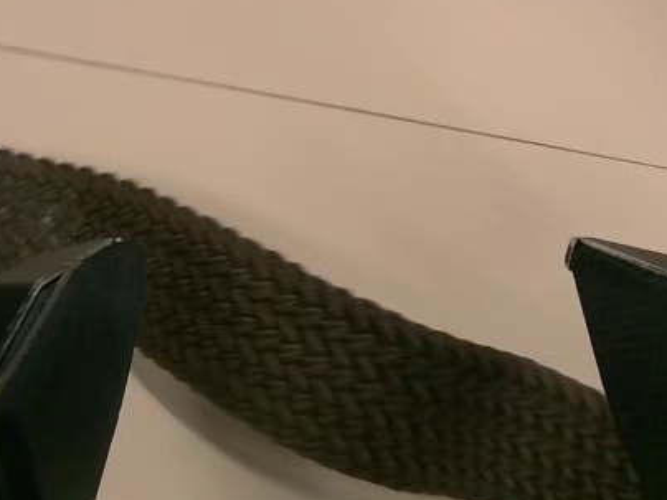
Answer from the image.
1. What's the spatial distance between the surface at (496, 419) and the surface at (293, 330)? (Unit: cm) Just the number.
4
2. Report the point-to-point distance between the surface at (611, 159) and the surface at (306, 365). (Unit: cm) Just the number.
10
3. what depth is the surface at (496, 419) at
(Unit: cm) Just the number.
11
4. Please report the distance between the lens and the surface at (293, 330). (Unit: cm) Just the number.
12
5. From where the camera is, is the surface at (60, 180) the more distant one compared to the surface at (611, 159)? (Y/N)
N
6. The surface at (200, 352) is how far from the camera? (Unit: cm) Just the number.
12
7. Could you estimate how far the surface at (306, 365) is from the camera? (Unit: cm) Just the number.
11
